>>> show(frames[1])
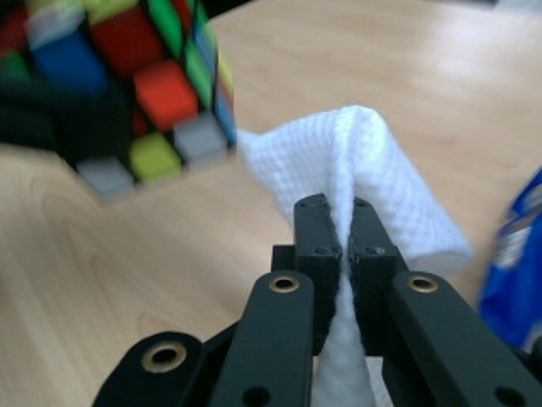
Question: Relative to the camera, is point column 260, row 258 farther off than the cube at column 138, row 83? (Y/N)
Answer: Y

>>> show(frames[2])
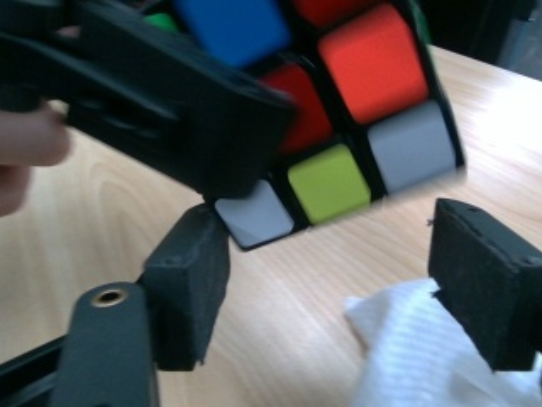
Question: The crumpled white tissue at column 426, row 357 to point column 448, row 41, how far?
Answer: 134.7 cm

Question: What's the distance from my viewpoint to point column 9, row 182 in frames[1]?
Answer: 30.9 cm

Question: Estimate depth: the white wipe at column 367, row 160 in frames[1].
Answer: 11.2 cm

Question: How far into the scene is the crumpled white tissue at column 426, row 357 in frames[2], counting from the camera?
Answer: 15.3 cm

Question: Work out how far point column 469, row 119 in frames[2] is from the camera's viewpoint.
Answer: 33.6 cm

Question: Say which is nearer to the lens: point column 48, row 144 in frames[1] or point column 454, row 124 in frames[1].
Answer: point column 48, row 144 in frames[1]

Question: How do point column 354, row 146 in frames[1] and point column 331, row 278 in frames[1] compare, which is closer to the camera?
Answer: point column 331, row 278 in frames[1]

